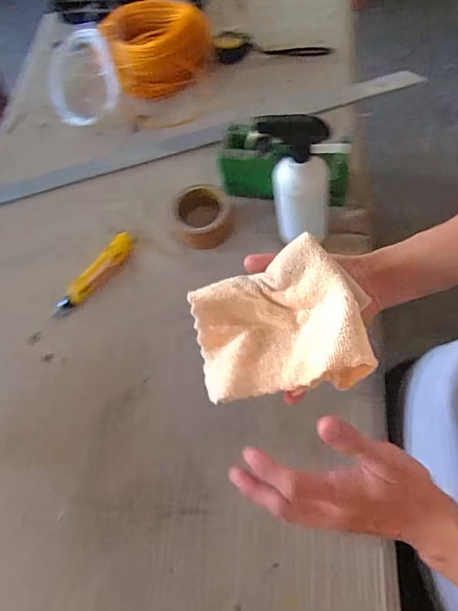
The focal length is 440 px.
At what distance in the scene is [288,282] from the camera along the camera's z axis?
0.380 metres

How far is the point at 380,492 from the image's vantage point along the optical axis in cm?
32.3

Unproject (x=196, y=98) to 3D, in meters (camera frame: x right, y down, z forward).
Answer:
(-0.064, -0.409, 0.844)

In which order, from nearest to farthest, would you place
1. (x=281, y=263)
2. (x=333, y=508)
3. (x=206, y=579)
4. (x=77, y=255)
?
1. (x=333, y=508)
2. (x=281, y=263)
3. (x=206, y=579)
4. (x=77, y=255)

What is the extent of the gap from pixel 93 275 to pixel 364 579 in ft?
1.788

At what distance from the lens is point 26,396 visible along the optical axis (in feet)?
2.154

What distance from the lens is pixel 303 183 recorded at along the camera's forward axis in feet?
1.789

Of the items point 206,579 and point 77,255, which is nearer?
point 206,579

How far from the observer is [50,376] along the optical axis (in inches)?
26.15

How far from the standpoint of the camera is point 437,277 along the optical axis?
0.391m

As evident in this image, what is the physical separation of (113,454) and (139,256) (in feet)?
0.974

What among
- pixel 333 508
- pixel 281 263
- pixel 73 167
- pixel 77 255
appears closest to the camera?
pixel 333 508

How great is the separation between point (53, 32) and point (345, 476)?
110.1 cm

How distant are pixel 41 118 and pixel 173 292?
48.5 centimetres

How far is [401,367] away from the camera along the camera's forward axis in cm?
78.2

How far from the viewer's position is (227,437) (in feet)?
1.965

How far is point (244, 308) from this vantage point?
38.3cm

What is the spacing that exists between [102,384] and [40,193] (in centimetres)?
38.2

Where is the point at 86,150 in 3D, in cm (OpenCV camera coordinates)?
(-26.9, -29.7, 83.2)

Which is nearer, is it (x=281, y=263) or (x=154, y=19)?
(x=281, y=263)

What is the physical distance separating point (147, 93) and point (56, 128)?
0.621ft

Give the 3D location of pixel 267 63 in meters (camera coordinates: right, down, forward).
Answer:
(0.079, -0.497, 0.860)
